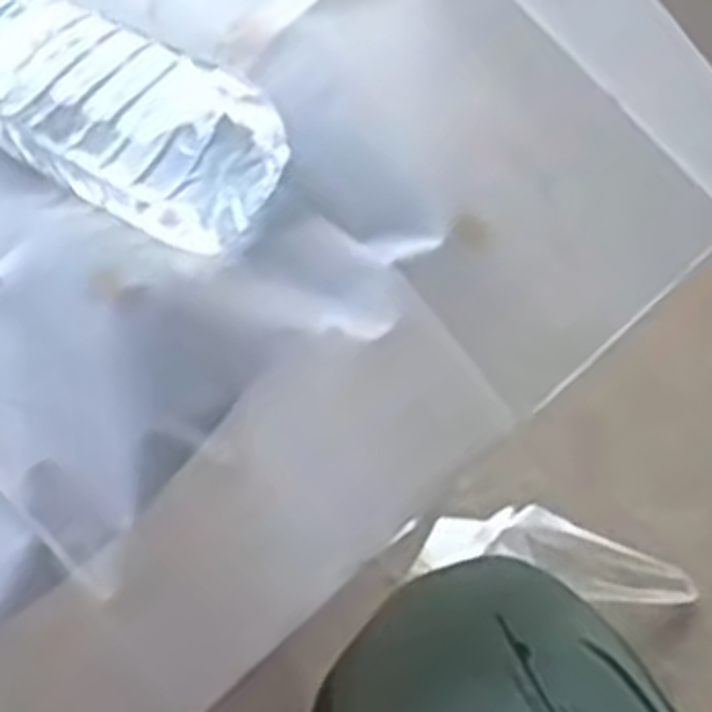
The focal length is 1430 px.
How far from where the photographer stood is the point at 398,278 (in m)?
0.511

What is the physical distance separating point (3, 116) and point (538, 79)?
0.209 m

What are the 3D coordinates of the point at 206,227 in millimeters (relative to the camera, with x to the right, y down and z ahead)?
(-55, -48, 528)

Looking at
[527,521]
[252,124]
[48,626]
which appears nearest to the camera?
[48,626]

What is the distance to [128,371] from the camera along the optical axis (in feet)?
1.648

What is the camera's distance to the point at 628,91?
0.567 m

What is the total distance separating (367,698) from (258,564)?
101 millimetres

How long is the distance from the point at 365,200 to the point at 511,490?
57.1 cm

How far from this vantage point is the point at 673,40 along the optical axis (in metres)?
0.602

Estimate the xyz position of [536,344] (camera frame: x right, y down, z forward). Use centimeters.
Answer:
(6.7, -0.4, 53.3)

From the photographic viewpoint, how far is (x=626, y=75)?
0.572m

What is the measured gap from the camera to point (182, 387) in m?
0.503

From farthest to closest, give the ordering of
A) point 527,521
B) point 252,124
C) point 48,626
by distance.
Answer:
1. point 527,521
2. point 252,124
3. point 48,626

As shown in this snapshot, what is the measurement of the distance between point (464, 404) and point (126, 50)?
18.5 centimetres

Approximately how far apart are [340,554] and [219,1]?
24.0cm

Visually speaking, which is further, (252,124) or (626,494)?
(626,494)

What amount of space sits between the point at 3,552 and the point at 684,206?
11.25 inches

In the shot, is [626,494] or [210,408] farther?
[626,494]

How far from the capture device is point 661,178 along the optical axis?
555 mm

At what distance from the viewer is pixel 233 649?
0.487 m

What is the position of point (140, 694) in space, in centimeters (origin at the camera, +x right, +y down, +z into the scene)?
(-7.2, 11.3, 47.7)

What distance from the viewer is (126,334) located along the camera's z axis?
0.506m
